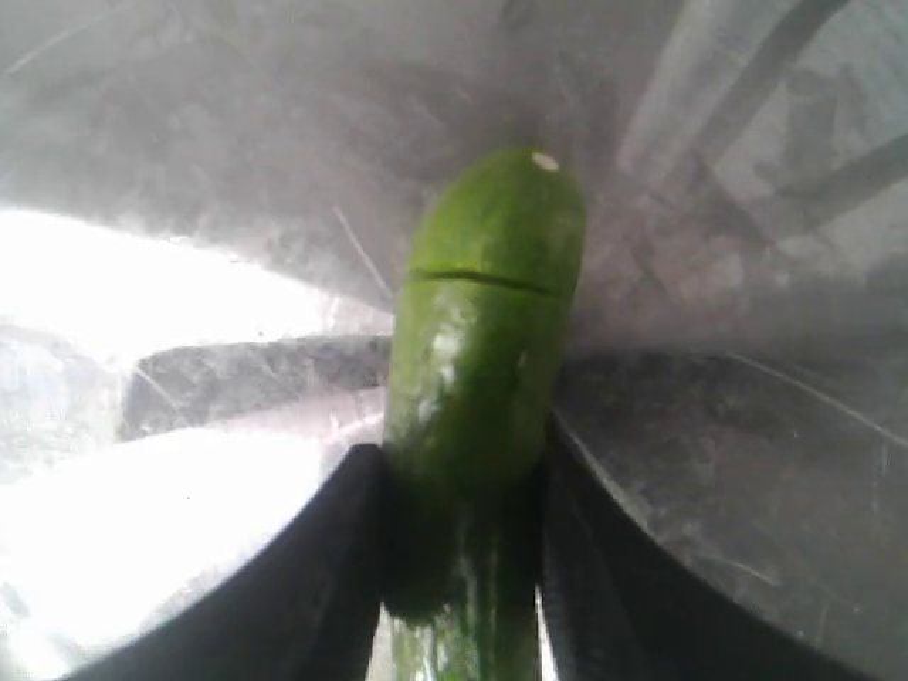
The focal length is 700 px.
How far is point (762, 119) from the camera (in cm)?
11.0
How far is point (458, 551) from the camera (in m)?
0.102
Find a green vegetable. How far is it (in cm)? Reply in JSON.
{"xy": [484, 308], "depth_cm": 9.7}
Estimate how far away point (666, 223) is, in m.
0.114
